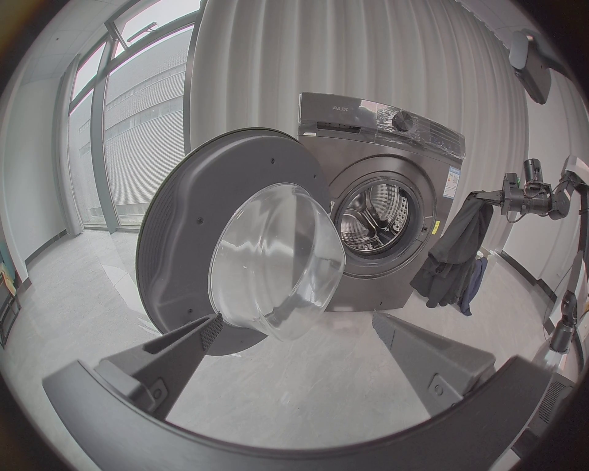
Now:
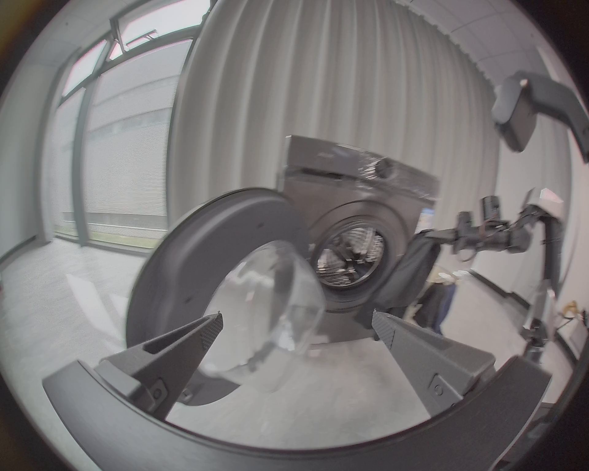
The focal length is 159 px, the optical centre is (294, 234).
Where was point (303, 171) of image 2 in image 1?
[318, 125]
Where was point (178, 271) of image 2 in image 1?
[190, 189]
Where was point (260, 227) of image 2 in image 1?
[272, 162]
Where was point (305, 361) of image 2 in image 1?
[327, 329]
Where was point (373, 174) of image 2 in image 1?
[391, 126]
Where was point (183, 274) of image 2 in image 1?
[195, 193]
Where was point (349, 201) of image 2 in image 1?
[369, 156]
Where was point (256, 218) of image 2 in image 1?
[268, 152]
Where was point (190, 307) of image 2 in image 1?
[201, 231]
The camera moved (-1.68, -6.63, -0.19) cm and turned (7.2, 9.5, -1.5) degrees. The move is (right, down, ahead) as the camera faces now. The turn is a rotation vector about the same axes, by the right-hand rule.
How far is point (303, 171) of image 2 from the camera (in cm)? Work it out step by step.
Match in image 1: (318, 125)
Lens distortion: too large to triangulate
Depth ≈ 40.8 cm
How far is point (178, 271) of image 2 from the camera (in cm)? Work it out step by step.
Match in image 1: (190, 189)
Lens distortion: too large to triangulate
Depth ≈ 12.7 cm
